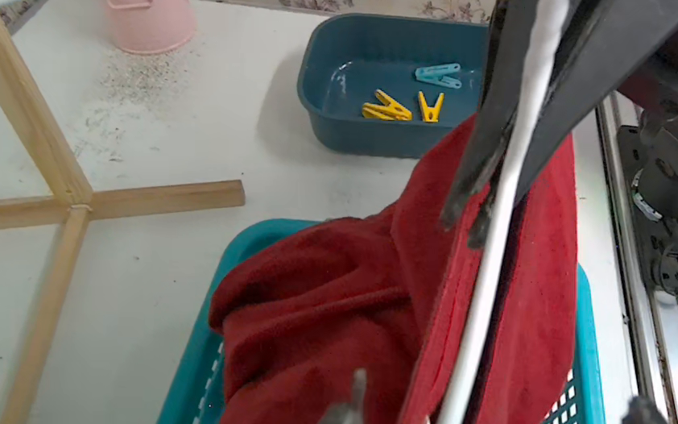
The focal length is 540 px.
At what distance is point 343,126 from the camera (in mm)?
564

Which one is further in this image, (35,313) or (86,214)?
(86,214)

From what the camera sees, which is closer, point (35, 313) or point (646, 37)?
point (646, 37)

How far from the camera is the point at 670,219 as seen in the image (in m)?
0.497

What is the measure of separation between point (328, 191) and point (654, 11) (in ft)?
1.573

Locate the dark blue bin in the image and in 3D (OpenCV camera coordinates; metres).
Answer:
(333, 93), at (-0.003, -0.130, 0.646)

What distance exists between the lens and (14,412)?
489 millimetres

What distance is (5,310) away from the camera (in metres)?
0.546

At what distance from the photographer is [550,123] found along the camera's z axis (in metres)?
0.117

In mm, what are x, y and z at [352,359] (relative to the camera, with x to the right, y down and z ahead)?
(11, 69, 301)

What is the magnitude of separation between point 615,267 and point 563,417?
19.7cm

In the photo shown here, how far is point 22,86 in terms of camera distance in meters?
0.470

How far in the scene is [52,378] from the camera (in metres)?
0.509

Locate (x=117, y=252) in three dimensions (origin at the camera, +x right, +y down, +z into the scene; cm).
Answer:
(-18.3, 2.7, 56.5)

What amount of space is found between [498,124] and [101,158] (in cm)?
57.0

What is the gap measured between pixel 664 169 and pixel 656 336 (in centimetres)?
14.7

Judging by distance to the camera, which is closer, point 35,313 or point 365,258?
point 365,258

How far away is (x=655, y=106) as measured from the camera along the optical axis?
0.161 metres
